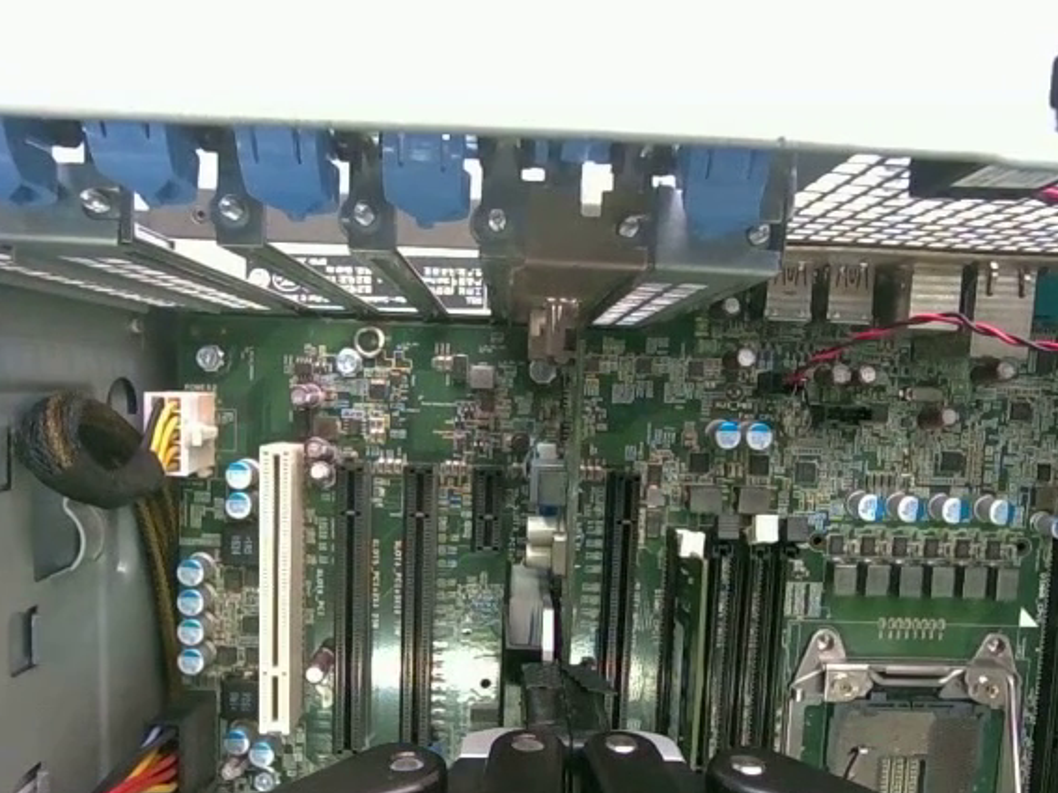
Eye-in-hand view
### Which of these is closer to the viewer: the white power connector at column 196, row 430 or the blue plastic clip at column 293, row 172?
the blue plastic clip

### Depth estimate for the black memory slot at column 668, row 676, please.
~0.231 metres

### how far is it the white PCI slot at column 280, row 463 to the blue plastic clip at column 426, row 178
~0.130 metres

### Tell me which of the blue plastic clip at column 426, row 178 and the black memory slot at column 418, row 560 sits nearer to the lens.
the blue plastic clip

